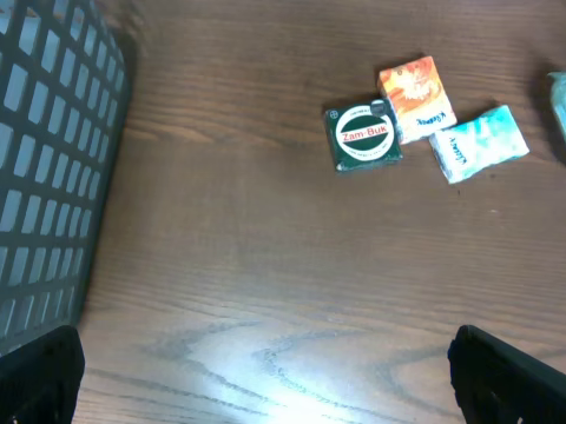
- What's the end-to-end length of the orange packet at <409, 81>?
(1) 7.4 cm (2) 15.3 cm (3) 31.8 cm
- (1)
- How much does the teal packet at <484, 141> measure along its longest side?
(1) 7.7 cm (2) 13.1 cm (3) 4.5 cm (4) 22.2 cm
- (1)
- How wide does the hand have to open to take the teal packet at <484, 141>?
(1) 1.4 cm (2) 2.5 cm (3) 4.4 cm (4) 7.8 cm
- (3)
- Check whether the width of the orange packet at <409, 81> is under 10 cm.
(1) No (2) Yes
- (2)
